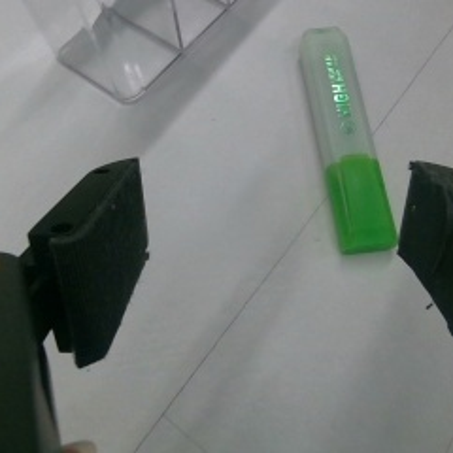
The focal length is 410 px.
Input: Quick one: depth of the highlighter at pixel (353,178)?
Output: I'd say 0.176 m.
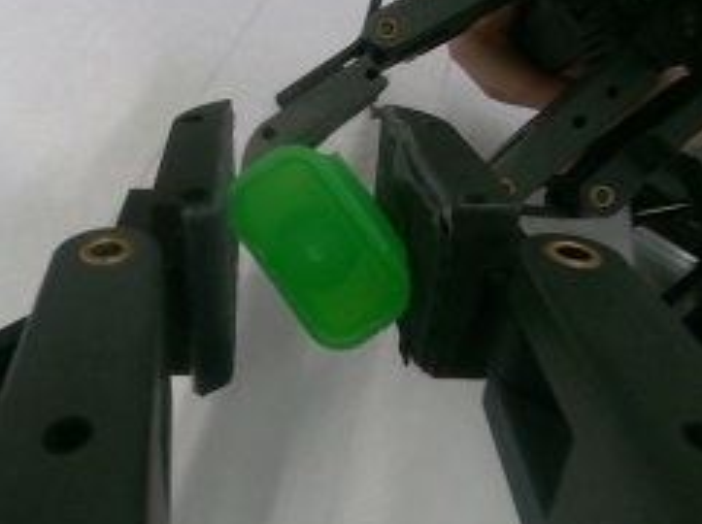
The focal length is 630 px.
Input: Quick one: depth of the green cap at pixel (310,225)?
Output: I'd say 0.094 m.
